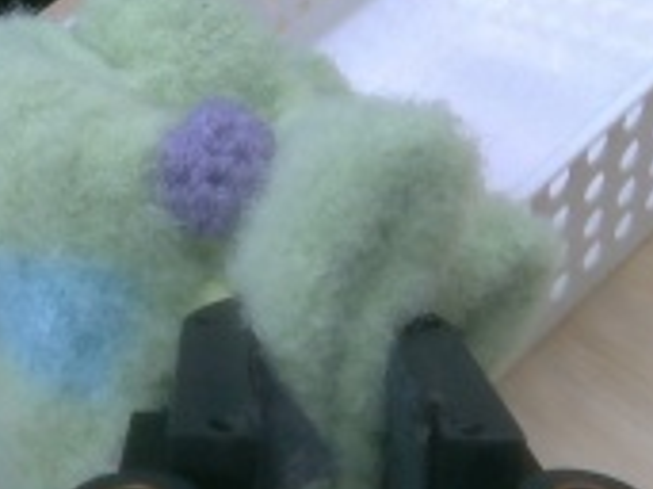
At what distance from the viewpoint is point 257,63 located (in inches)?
4.27

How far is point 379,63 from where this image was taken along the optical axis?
0.390 m

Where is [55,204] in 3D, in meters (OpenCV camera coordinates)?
(-0.031, -0.005, 0.093)

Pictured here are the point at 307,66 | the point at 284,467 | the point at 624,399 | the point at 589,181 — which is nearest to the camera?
the point at 284,467

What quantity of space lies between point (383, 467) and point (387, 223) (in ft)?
0.086

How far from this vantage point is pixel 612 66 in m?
0.349

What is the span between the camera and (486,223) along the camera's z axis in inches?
3.99

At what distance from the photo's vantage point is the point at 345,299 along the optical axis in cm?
8.9

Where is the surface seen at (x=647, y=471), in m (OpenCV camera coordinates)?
(0.091, 0.065, 0.243)

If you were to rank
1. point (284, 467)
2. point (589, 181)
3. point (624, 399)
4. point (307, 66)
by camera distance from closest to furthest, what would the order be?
point (284, 467) → point (307, 66) → point (589, 181) → point (624, 399)

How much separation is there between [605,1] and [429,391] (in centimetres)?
33.6

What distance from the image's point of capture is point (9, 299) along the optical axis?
93 mm

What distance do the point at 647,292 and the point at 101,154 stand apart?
0.227m

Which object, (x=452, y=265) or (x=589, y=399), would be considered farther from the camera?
(x=589, y=399)

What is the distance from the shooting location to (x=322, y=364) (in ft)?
0.291

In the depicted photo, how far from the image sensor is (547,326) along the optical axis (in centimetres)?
27.5

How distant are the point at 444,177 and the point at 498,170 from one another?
0.246 meters

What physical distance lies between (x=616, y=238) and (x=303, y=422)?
0.674 ft

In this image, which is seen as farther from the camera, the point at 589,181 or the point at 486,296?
the point at 589,181

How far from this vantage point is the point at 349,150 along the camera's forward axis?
89mm

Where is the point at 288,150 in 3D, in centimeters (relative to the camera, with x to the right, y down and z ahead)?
(-0.4, -1.0, 9.4)
